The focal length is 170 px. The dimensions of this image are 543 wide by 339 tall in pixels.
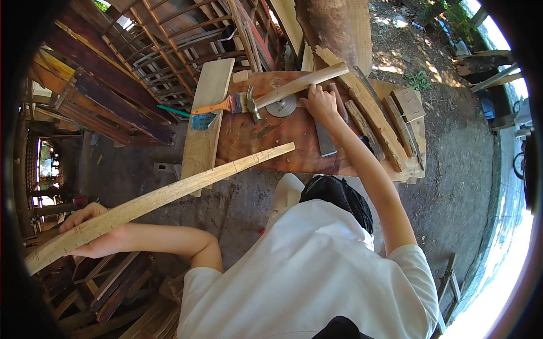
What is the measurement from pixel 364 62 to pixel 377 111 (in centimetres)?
92.5

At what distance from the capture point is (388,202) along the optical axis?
0.288m

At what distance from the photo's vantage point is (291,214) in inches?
15.06

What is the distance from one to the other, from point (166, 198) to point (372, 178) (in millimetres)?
373

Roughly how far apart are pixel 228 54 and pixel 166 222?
1832 millimetres

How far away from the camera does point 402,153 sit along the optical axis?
39.5cm

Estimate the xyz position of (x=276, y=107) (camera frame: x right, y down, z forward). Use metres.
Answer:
(0.007, -0.196, 0.502)

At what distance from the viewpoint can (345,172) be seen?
18.34 inches

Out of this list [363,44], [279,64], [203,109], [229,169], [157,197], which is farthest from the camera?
[279,64]

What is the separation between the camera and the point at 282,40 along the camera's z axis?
1.329 m

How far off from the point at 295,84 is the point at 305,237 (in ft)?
1.278

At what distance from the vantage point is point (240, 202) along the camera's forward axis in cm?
147.8

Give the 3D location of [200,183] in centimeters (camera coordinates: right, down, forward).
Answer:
(-10.2, 1.5, 22.5)

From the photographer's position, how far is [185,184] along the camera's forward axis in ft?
0.677

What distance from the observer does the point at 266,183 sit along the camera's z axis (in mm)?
1443

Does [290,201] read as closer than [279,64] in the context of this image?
Yes

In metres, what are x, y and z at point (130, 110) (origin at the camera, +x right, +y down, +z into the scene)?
(-1.218, -0.525, 1.023)

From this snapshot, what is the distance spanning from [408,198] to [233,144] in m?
1.503

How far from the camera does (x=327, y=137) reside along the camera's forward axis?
0.467 meters

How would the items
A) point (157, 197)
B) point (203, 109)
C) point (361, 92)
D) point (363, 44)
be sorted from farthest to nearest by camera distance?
point (363, 44) → point (203, 109) → point (361, 92) → point (157, 197)

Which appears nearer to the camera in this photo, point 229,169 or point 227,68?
point 229,169

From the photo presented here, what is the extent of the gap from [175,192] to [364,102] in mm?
503

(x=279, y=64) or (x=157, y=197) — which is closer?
(x=157, y=197)
